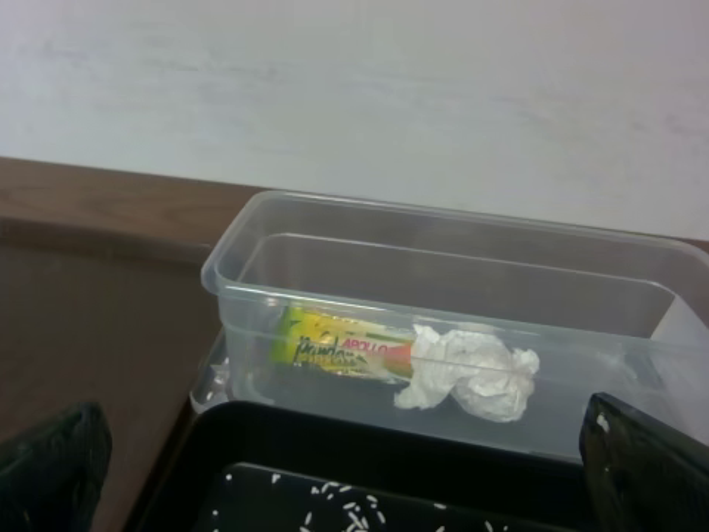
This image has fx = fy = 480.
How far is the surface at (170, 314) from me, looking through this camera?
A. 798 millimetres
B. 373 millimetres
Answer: B
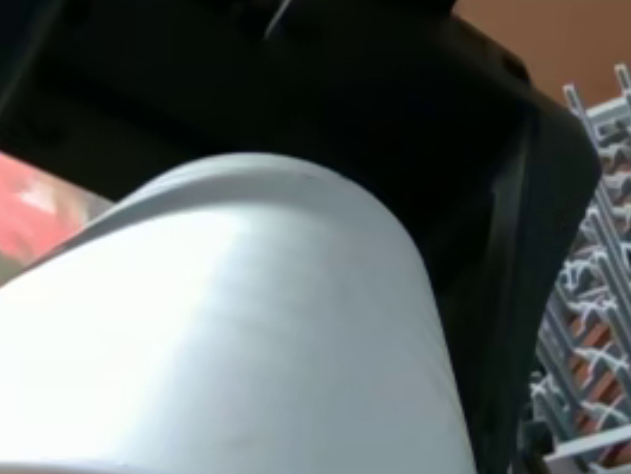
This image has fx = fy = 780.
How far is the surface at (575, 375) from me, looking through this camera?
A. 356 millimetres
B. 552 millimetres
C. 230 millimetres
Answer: B
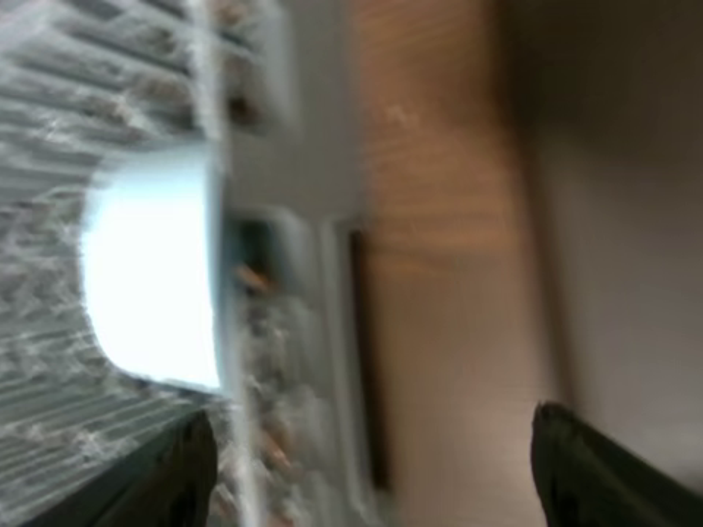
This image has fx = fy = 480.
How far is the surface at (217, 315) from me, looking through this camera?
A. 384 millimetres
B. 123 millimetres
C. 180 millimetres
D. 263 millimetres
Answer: C
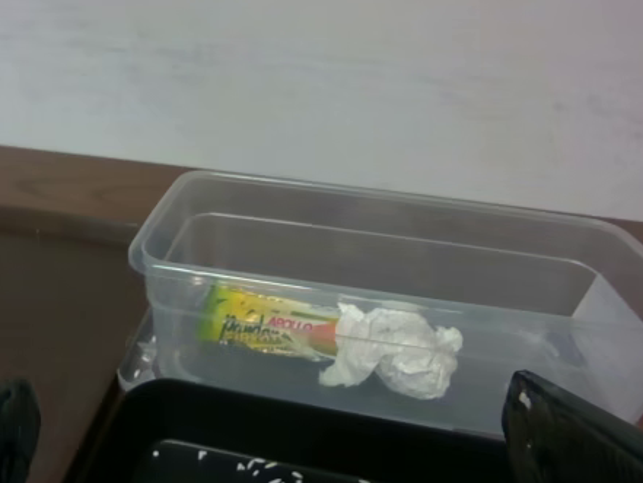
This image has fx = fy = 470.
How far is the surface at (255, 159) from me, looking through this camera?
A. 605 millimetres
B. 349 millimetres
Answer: A
